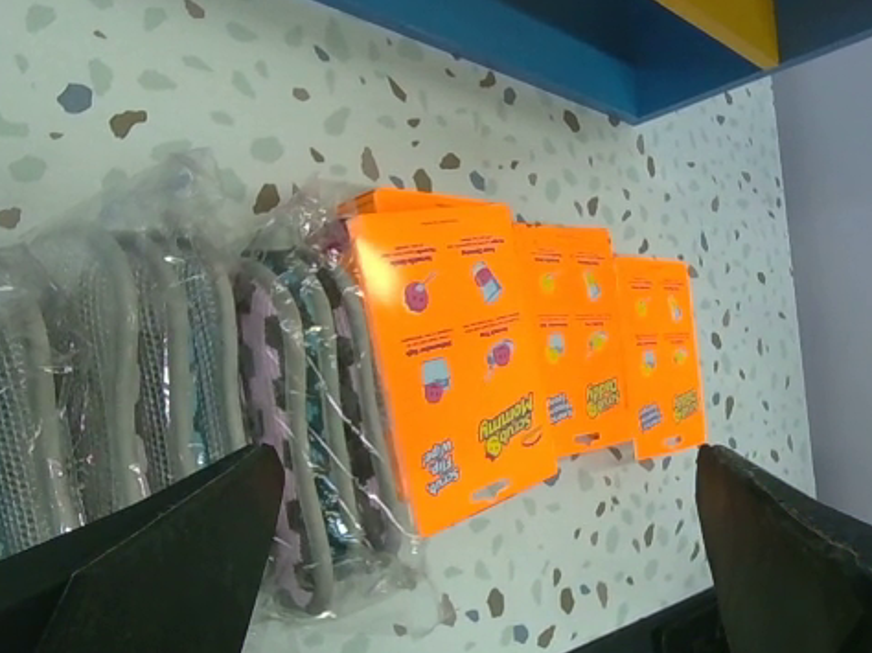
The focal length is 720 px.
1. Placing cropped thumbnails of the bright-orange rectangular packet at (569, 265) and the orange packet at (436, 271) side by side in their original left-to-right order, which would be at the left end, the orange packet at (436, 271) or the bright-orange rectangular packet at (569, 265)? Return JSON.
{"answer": "the orange packet"}
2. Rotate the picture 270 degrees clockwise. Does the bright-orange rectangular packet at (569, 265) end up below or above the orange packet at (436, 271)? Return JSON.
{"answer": "above"}
